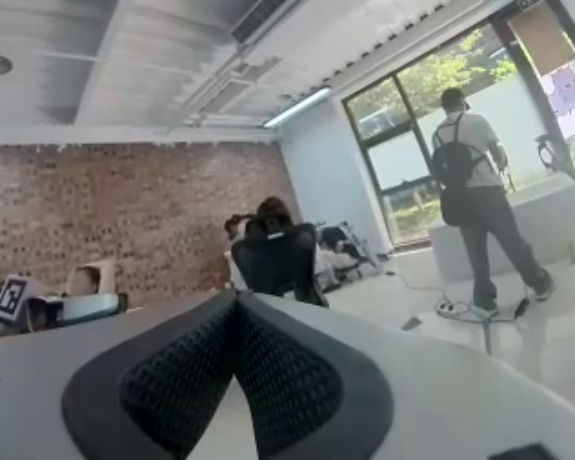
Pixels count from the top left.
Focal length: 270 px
> Work out how far the brick wall seen at (111, 211) is from the camera's viewpoint.
(A) 4.53 metres
(B) 2.32 metres
(A) 4.53 metres
> Estimate the distance between the camera and the spot at pixel (28, 39).
(A) 8.04 metres
(B) 3.79 metres
(C) 1.79 metres
(C) 1.79 metres
> From where the camera stands, is the spot at pixel (170, 48) or the spot at pixel (159, 124) closer?
(A) the spot at pixel (170, 48)
(B) the spot at pixel (159, 124)
(A) the spot at pixel (170, 48)
> Is the spot at pixel (352, 291) at a shallower depth than the spot at pixel (122, 191)?
(A) No
(B) Yes
(A) No
> What's the distance to the spot at pixel (161, 231) from the camera position?
(A) 5.28 metres
(B) 9.10 metres
(A) 5.28 metres
> Please tell me the depth of the spot at pixel (159, 215) as seen from the camera.
(A) 5.27 metres
(B) 3.43 metres
(A) 5.27 metres
